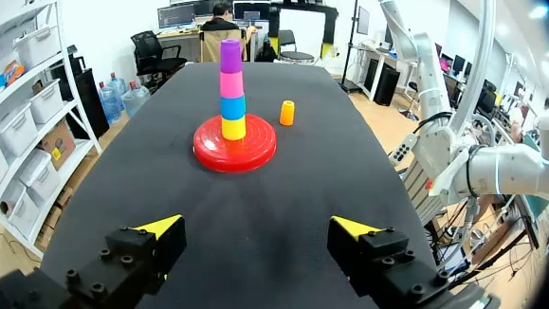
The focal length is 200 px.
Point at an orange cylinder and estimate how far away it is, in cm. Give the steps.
Position in the image: (286, 113)
Endpoints: (285, 126), (289, 100)
Size in pixels = sqrt((289 - 285)^2 + (126 - 100)^2) = 26 px
True size: about 6.2 cm
Depth = focal length * true size / size in pixels = 200 * 6.2 / 26 = 47.7 cm
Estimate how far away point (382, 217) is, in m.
0.276
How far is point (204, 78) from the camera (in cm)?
73.7
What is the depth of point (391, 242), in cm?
6.1
